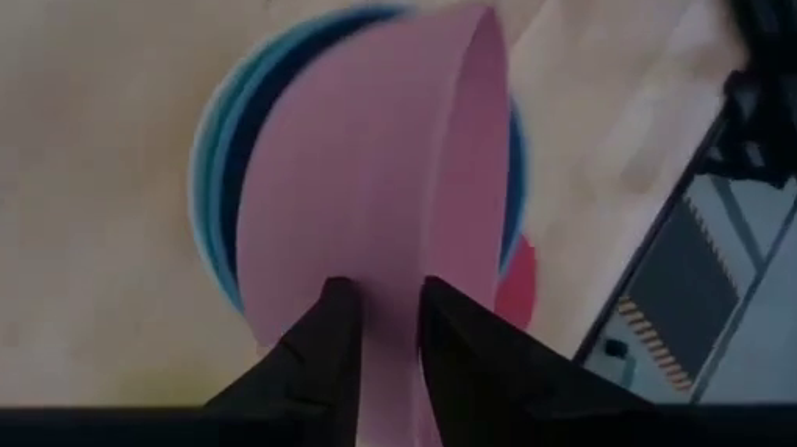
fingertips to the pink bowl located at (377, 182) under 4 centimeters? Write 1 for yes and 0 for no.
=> 1
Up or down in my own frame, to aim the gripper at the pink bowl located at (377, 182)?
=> up
